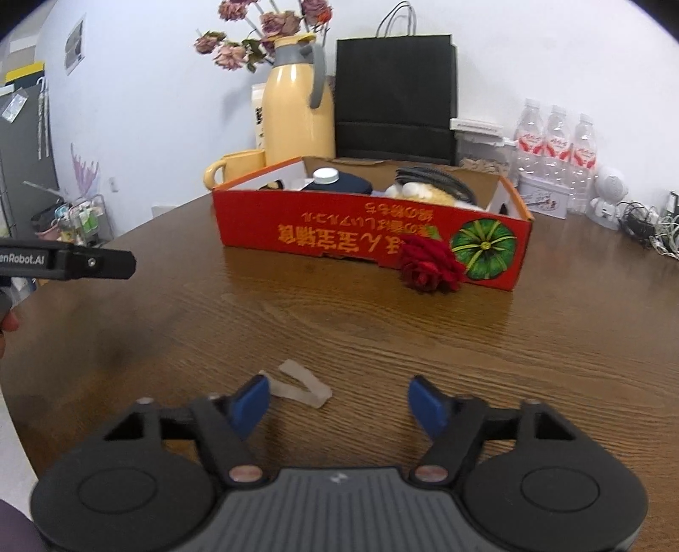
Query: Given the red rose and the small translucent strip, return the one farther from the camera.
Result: red rose
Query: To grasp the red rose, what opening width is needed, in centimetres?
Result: 5.5
